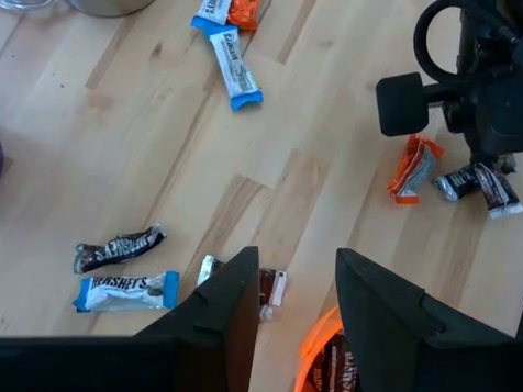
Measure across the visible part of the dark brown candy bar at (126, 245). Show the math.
Actual span ≈ 8.2 cm
Opposite edges: (75, 260), (166, 235)
Span in the image = √((166 - 75)² + (260 - 235)²) = 94 px
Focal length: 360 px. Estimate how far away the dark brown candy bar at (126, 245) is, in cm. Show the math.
Depth = focal length · actual span / span in the image = 360 · 8.2 / 94 = 31.4 cm
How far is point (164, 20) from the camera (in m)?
0.38
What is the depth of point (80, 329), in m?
0.32
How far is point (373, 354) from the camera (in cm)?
7.9
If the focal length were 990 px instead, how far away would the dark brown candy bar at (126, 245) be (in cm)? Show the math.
Depth = focal length · actual span / span in the image = 990 · 8.2 / 94 = 86.4 cm
